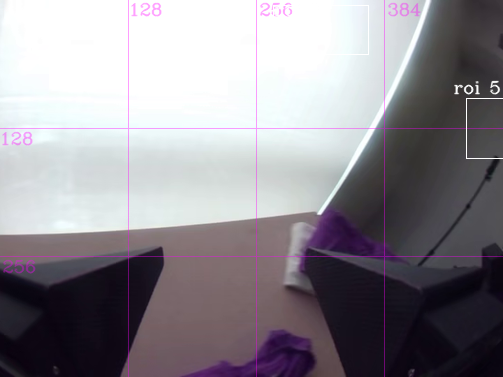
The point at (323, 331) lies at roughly 41.8 centimetres from the camera.
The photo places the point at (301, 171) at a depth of 85.8 centimetres.
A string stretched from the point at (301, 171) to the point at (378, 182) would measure 85.7 centimetres.
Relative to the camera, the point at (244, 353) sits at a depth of 32.6 centimetres.
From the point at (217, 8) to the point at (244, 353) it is 63.6 centimetres.
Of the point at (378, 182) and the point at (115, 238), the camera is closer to the point at (115, 238).
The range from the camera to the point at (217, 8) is 38.1 centimetres.
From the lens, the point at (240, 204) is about 78.3 centimetres away.
